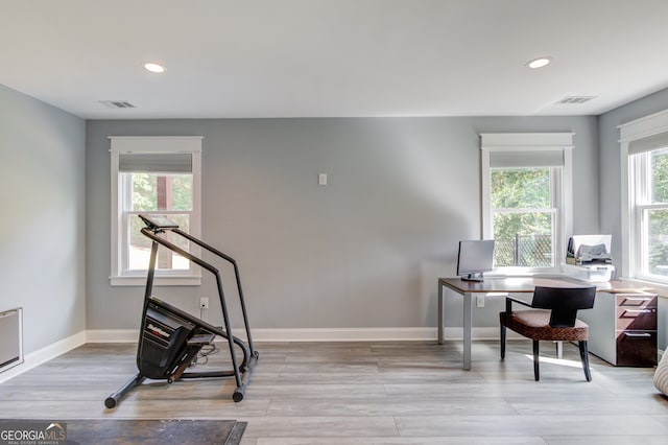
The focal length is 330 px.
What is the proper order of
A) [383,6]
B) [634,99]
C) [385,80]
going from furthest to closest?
[634,99] > [385,80] > [383,6]

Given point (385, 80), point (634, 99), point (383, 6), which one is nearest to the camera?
point (383, 6)

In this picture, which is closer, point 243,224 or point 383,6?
point 383,6

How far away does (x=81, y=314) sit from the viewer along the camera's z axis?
359 cm

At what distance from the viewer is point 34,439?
2.95 ft

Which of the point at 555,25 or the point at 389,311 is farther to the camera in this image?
the point at 389,311

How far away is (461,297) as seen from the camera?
364 cm

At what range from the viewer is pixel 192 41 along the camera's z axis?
6.89ft

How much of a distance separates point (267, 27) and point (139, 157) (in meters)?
2.47

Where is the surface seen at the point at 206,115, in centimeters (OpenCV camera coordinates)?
(-138, -115, 355)

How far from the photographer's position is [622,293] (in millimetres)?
2865

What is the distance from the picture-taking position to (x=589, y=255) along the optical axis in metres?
3.29

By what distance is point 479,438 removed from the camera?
1.97m

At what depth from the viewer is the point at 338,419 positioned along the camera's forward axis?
7.08 feet

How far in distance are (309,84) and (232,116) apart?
1223 mm

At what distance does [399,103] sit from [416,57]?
2.91ft

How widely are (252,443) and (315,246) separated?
6.72ft

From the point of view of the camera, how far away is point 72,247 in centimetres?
347

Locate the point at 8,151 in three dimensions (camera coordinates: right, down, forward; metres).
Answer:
(-2.76, -0.60, 2.80)

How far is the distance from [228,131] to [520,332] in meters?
3.48

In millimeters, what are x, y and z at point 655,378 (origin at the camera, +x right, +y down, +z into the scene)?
(2414, 1170, 2469)

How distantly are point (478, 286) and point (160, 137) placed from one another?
364 centimetres

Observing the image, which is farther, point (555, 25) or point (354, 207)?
point (354, 207)
